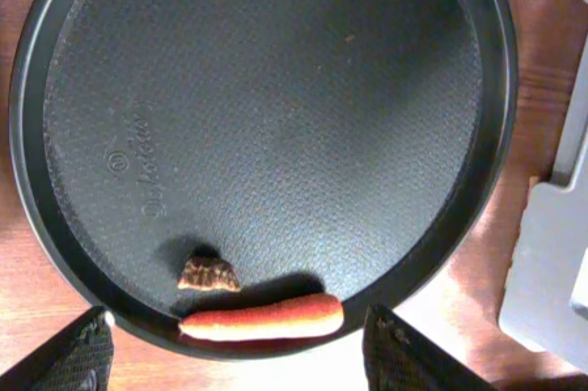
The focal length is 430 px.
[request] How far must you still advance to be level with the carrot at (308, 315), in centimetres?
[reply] 18.7
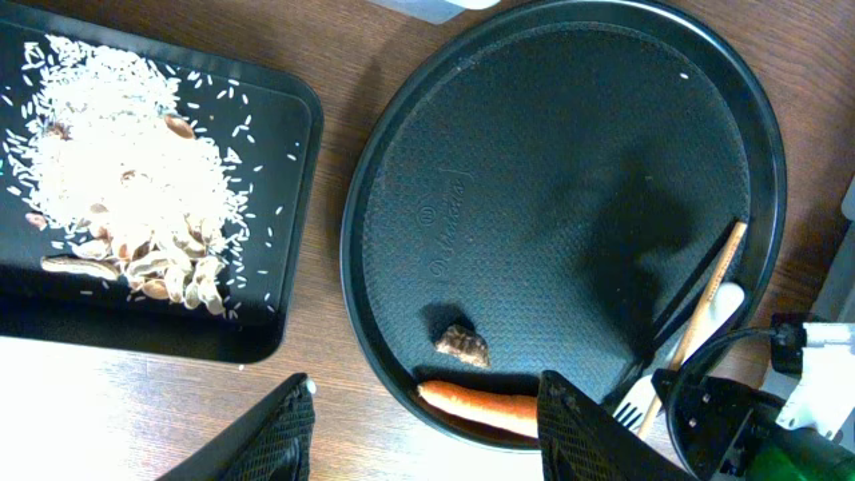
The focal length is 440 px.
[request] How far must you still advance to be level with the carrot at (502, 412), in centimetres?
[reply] 18.1
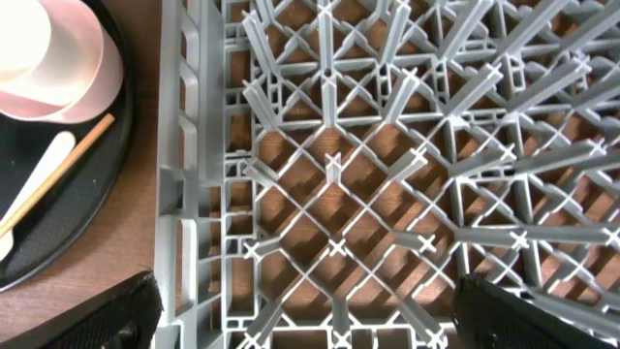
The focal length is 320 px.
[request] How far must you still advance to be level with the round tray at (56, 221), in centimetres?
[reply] 18.1
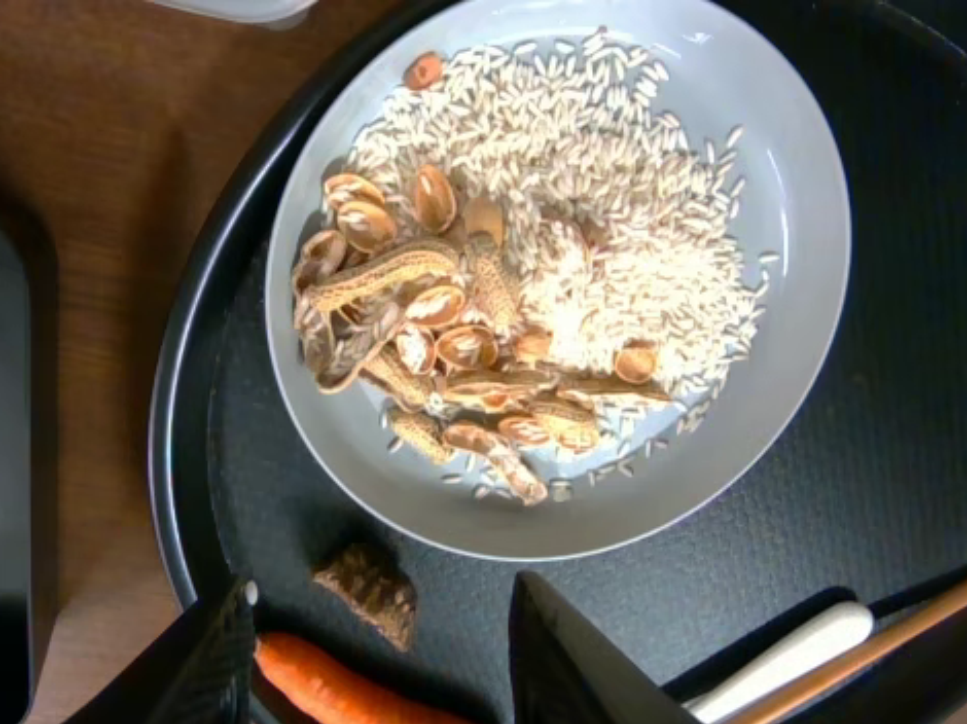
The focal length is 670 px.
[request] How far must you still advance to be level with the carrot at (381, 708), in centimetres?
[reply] 10.8
